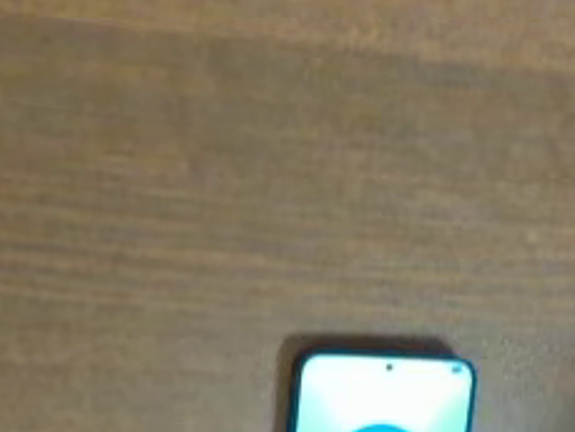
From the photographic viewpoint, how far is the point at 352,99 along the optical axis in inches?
13.22

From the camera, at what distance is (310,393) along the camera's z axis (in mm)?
321

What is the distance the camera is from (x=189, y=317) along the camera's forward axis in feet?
1.03

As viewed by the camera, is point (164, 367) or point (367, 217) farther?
point (367, 217)

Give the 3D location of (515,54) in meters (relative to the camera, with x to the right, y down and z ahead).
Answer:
(0.089, -0.064, 0.358)

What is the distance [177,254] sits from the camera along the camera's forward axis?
31.3cm

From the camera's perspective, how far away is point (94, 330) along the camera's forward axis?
0.991 feet

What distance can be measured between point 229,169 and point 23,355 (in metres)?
0.11

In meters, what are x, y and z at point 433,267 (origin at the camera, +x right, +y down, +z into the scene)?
(0.057, 0.022, 0.347)

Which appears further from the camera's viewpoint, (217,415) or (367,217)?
(367,217)

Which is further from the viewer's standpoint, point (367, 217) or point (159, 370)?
point (367, 217)

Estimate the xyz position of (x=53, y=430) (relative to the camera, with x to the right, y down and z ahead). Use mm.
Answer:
(-89, 82, 296)

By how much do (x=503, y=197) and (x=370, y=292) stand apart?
2.70 inches

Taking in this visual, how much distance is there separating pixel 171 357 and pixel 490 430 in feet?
0.46

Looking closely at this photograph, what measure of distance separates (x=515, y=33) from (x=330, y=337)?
143 mm

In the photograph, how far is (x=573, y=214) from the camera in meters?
0.37

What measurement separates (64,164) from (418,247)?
5.73 inches

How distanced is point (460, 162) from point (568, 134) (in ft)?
0.16

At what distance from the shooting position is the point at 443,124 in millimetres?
348

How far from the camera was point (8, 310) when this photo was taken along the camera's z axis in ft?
0.96

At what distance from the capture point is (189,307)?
314 mm
